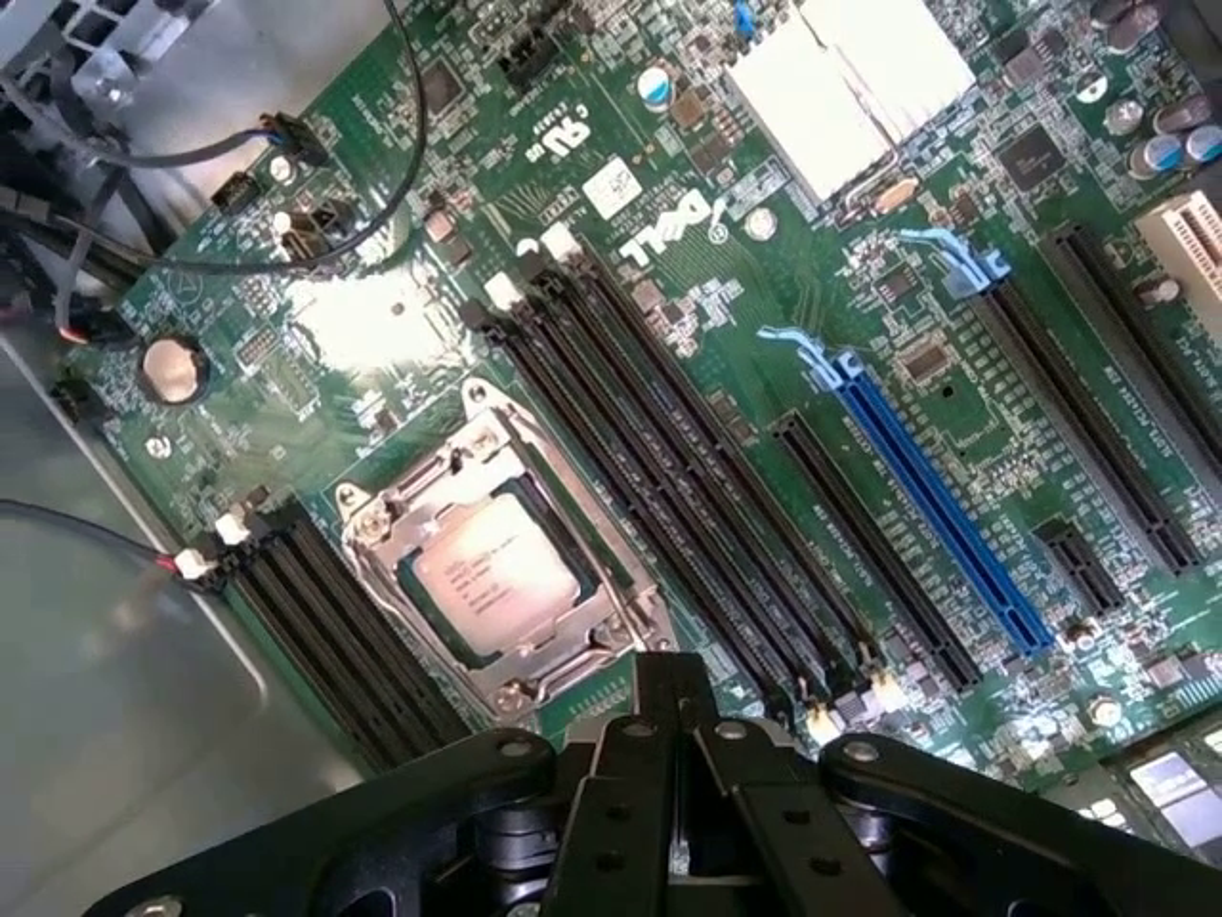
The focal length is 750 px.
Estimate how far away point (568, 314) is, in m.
0.209
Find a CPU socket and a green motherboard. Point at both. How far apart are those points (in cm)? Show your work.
CPU socket: at (489, 549), depth ≈ 22.5 cm
Green motherboard: at (346, 367), depth ≈ 23.1 cm
Gap in the image plane ≈ 7.1 cm
Depth gap = 23.1 − 22.5 = 0.6 cm
Straight-line distance = √(gap in the image plane² + depth gap²) = √(7.1² + 0.6²) = 7.1 cm
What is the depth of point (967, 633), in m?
0.210
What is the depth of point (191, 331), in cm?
23.9
